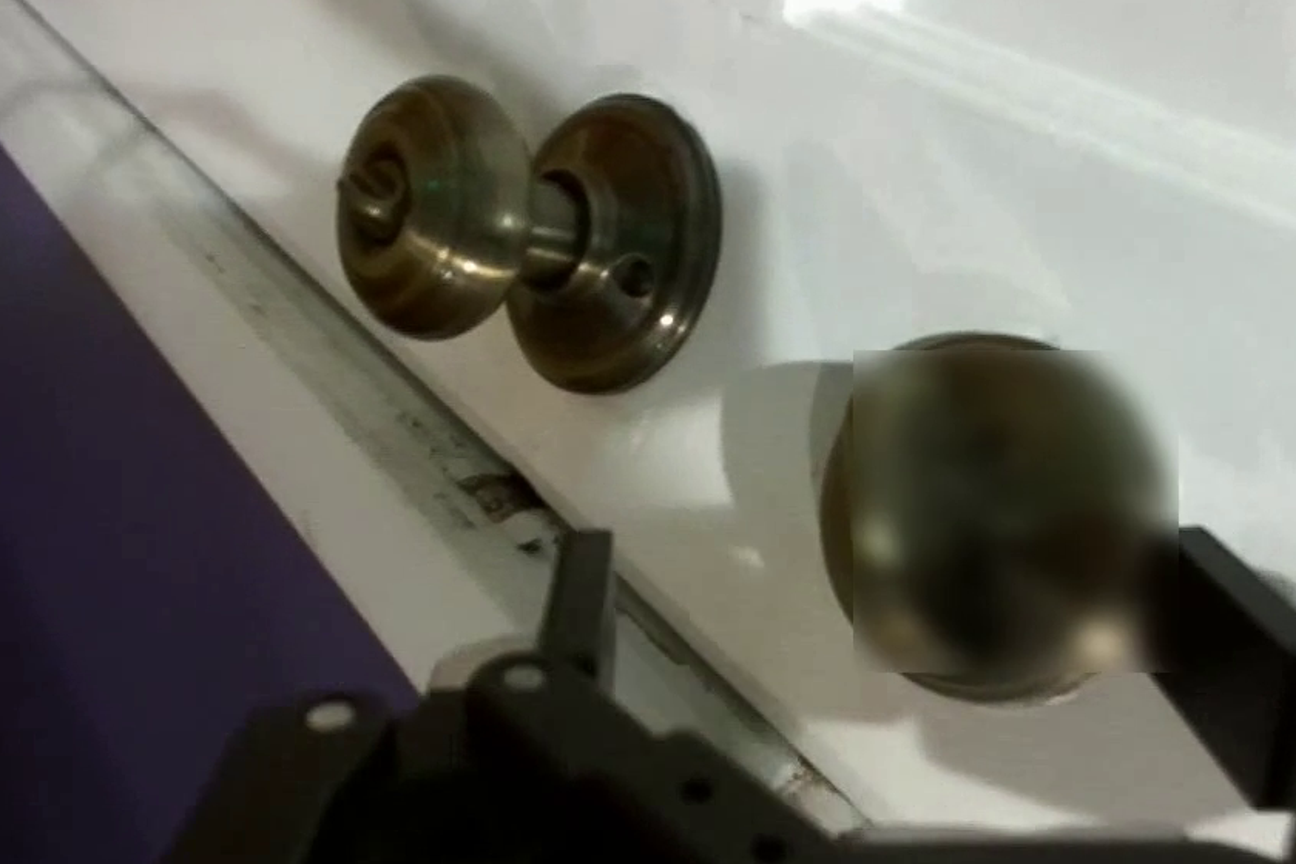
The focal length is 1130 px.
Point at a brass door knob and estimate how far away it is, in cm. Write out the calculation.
Location: (573, 233)
Edge pixels: (337, 216), (717, 254)
Size in the image = sqrt((717 - 337)**2 + (254 - 216)**2) = 382 px
Physical size ~ 7.7 cm
Depth = focal length * physical size / size in the image = 1130 * 7.7 / 382 = 22.8 cm
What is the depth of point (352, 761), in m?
0.103
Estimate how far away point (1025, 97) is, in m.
0.200
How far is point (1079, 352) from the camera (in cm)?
18.5
